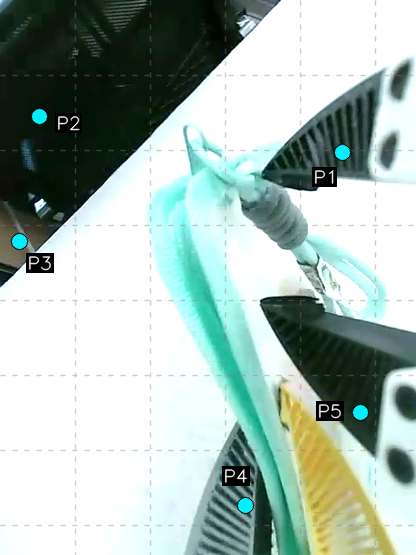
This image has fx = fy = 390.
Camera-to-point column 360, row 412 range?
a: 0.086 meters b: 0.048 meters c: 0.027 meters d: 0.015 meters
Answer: a
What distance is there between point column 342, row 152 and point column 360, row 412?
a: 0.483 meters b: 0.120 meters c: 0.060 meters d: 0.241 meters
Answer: c
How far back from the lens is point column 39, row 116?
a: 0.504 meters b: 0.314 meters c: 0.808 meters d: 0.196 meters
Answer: a
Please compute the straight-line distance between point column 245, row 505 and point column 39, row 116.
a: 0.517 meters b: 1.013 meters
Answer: a
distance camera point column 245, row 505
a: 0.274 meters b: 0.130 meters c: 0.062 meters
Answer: b
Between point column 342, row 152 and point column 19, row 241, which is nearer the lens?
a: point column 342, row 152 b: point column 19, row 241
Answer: a
